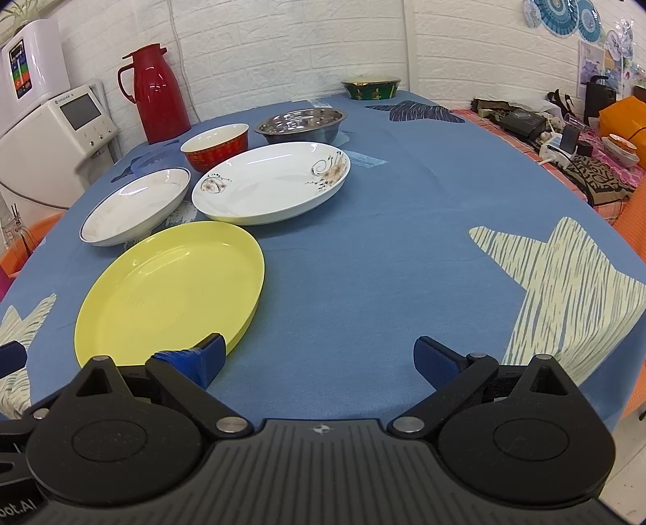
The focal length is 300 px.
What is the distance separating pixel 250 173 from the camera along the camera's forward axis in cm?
37.2

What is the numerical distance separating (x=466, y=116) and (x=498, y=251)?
2.538 feet

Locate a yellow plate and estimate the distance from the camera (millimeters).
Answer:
(170, 291), 238 millimeters

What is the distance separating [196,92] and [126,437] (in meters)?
0.95

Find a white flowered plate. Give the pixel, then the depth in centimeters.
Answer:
(271, 182), 36.2 centimeters

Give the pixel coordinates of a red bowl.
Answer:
[215,145]

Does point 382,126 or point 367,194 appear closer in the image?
point 367,194

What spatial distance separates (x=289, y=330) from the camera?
0.650 feet

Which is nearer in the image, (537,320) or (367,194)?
(537,320)

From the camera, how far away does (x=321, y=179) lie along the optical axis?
1.115 ft

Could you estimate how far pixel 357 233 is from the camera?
26.7 centimetres

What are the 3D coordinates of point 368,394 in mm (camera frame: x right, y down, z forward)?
(26, 73, 157)

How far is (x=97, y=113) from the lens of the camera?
64.2cm

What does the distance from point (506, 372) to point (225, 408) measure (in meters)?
0.08

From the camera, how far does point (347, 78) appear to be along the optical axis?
2.558 feet

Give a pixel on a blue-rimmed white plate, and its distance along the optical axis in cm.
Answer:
(135, 206), 37.1 cm

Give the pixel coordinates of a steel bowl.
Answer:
[301, 123]

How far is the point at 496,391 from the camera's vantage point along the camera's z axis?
7.8cm

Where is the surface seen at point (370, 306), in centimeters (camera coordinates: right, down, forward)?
(3.3, 3.0, 20.5)

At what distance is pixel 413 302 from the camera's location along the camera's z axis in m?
0.20

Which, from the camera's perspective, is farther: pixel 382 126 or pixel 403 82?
pixel 403 82

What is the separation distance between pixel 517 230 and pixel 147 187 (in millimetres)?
489
